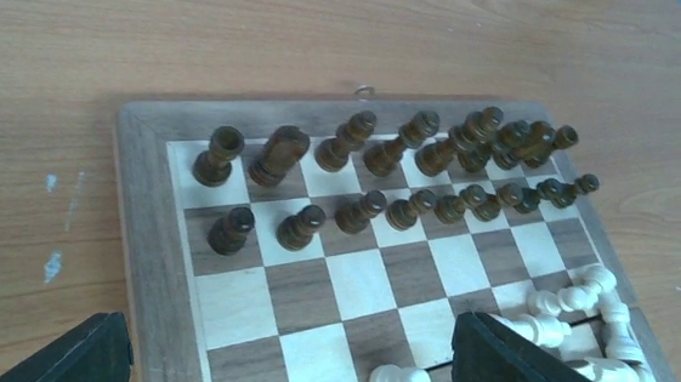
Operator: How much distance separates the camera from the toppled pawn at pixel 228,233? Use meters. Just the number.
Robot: 0.187
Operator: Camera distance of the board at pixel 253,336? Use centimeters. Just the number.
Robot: 19.2
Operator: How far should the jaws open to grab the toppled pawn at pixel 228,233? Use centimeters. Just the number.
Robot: 1.4
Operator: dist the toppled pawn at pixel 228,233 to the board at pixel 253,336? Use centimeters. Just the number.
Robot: 4.4
